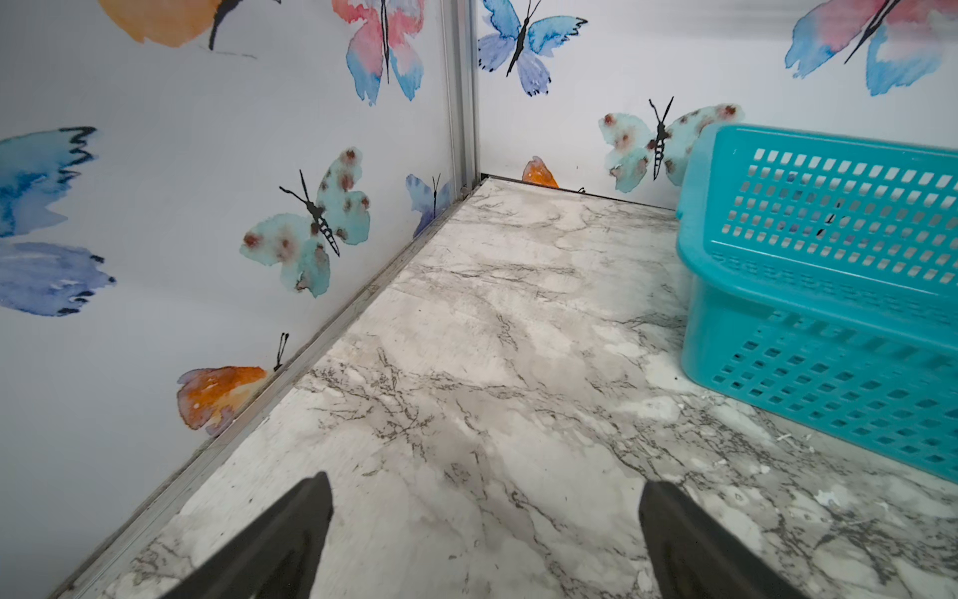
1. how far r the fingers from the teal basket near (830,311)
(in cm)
About 16.3 centimeters.
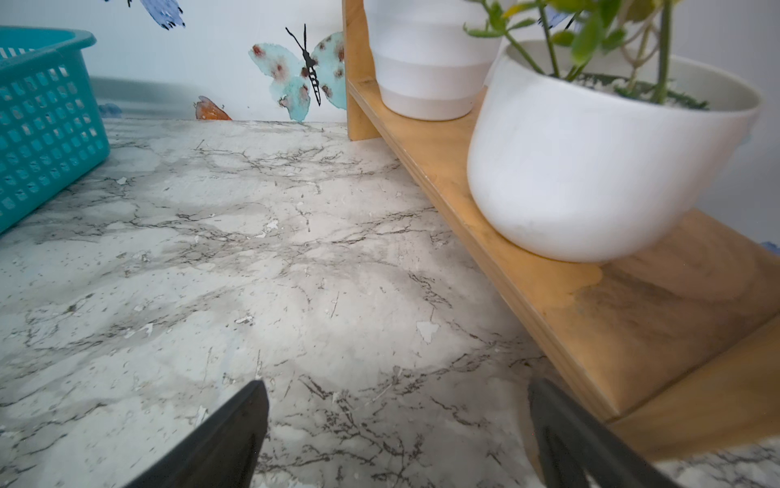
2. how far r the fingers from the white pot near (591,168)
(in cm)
About 10.7 centimeters.
